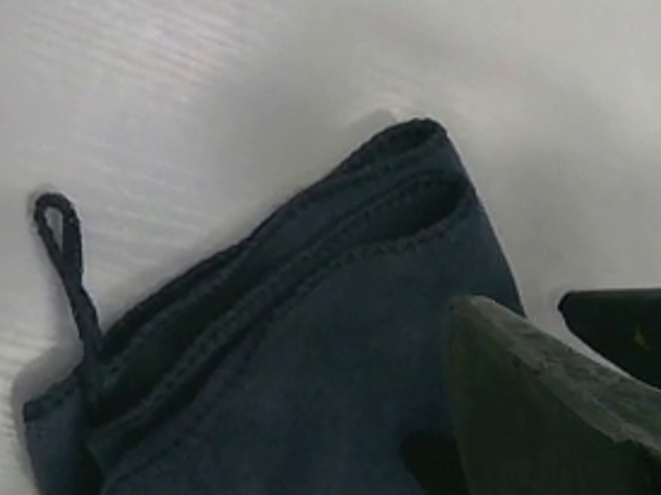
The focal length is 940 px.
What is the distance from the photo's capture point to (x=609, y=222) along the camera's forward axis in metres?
0.332

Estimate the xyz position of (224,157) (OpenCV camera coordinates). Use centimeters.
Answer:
(-2.9, -2.5, 25.5)

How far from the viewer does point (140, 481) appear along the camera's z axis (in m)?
0.247

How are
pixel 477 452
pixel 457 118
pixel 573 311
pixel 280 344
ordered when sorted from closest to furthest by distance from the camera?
pixel 477 452, pixel 280 344, pixel 457 118, pixel 573 311

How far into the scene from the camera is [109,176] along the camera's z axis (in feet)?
0.786

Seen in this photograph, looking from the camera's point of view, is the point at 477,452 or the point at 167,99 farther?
the point at 167,99

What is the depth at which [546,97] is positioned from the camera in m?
0.307

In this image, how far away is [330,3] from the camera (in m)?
0.262

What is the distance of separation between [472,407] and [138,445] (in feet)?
0.425

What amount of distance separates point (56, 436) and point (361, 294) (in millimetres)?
92

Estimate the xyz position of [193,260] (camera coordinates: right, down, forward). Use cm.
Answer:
(-3.8, 0.4, 25.6)

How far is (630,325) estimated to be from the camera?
0.983 feet

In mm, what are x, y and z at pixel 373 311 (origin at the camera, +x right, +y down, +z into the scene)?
(12, 18, 272)

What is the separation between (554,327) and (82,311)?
6.50 inches

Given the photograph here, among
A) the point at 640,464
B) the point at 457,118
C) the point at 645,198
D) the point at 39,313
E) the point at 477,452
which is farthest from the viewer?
the point at 645,198

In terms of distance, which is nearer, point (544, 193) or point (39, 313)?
point (39, 313)

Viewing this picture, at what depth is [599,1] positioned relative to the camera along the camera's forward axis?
310mm

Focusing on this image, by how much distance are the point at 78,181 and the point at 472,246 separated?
116 mm

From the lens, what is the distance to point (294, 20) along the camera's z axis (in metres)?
0.257

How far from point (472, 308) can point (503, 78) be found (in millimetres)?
169

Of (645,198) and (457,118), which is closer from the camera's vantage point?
(457,118)

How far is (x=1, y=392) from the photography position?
236 mm

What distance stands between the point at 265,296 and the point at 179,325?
0.082 feet
